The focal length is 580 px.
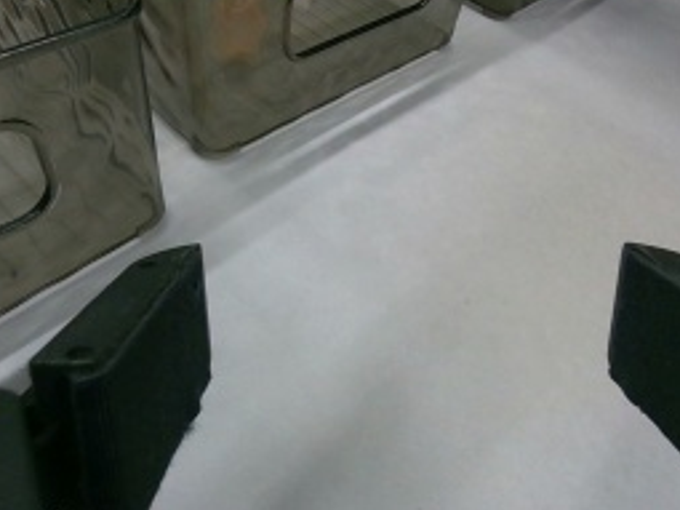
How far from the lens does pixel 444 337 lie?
18.1 cm

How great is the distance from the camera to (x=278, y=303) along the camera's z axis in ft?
0.596

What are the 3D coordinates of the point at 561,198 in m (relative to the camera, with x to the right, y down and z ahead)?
(0.088, -0.022, 0.226)

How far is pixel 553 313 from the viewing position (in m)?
0.191

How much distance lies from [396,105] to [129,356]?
20.3 centimetres

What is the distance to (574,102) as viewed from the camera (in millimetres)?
269

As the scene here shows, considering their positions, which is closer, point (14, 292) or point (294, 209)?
point (14, 292)

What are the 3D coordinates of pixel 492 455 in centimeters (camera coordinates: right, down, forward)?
(4.2, 5.5, 15.9)

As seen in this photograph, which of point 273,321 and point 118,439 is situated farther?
point 273,321

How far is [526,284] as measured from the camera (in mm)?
197

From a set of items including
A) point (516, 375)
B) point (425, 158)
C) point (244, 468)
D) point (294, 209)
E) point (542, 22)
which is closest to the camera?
point (244, 468)

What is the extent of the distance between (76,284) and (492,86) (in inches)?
7.79

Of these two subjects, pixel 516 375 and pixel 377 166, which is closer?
pixel 516 375

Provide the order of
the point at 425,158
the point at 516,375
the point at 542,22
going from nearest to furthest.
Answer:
the point at 516,375
the point at 425,158
the point at 542,22

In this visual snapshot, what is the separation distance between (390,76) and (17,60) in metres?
0.173

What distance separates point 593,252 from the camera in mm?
211

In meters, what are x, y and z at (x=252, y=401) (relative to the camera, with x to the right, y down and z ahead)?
(-0.024, 0.040, 0.161)

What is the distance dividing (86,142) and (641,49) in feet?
0.972

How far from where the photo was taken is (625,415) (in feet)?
0.560

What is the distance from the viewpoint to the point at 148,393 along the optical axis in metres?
0.076

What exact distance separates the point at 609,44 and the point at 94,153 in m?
0.280

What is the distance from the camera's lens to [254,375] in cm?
16.6

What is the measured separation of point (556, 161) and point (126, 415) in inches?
8.45
